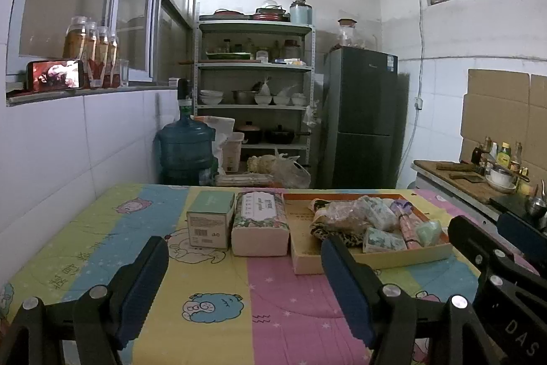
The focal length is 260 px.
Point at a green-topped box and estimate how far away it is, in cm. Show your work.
Pixel: (210, 211)
Edges: (187, 217), (231, 220)
Apparent size = √((231 − 187)² + (220 − 217)²) = 44 px
True size ≈ 7.0 cm
Distance = focal length × true size ÷ apparent size = 260 × 7.0 ÷ 44 = 41.4 cm
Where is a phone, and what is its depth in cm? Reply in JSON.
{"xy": [43, 74], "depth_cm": 37.4}
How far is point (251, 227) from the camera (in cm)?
36.6
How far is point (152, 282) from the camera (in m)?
0.091
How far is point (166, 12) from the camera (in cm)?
149.2
